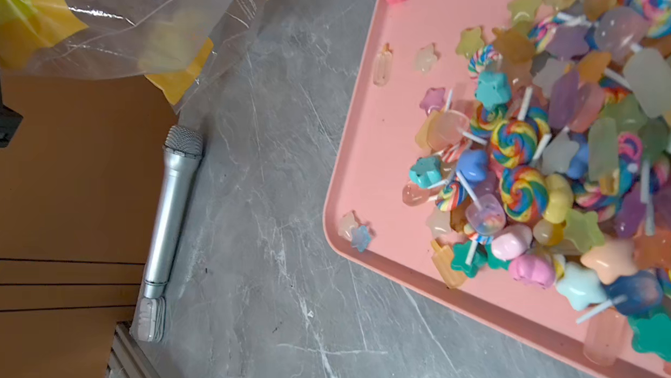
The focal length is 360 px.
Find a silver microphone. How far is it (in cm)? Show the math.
Position in the image: (185, 139)
Opposite edges: (145, 340), (187, 128)
Size in the image = sqrt((187 - 145)^2 + (340 - 128)^2) = 216 px
Actual size ≈ 28.8 cm
Distance from the camera = focal length * actual size / size in the image = 360 * 28.8 / 216 = 48.0 cm
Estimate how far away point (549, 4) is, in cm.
23.4
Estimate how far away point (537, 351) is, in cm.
21.8
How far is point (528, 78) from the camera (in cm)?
21.7
